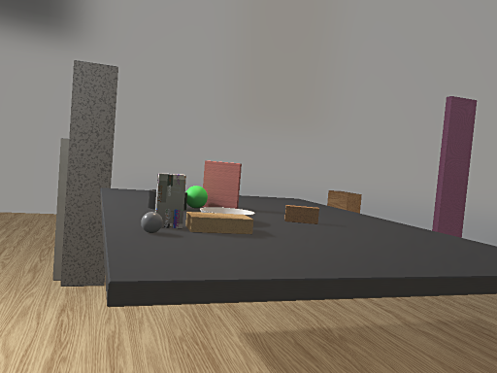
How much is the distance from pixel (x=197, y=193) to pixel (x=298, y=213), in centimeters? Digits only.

30.2

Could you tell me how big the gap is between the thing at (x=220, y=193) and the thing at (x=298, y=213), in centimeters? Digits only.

19.3

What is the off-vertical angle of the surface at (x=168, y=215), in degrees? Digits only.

0

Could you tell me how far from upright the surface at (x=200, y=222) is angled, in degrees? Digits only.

1

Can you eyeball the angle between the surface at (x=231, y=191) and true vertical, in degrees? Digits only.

0

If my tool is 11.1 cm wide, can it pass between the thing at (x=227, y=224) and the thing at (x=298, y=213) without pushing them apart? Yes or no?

Yes

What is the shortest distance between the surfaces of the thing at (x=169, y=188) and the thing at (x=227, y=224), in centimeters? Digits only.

1.1

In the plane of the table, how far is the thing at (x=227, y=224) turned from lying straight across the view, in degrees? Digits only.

16

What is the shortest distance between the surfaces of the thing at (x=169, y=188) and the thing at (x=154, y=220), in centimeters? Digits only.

4.1

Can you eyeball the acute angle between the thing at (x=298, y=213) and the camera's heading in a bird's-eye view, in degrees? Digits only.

88

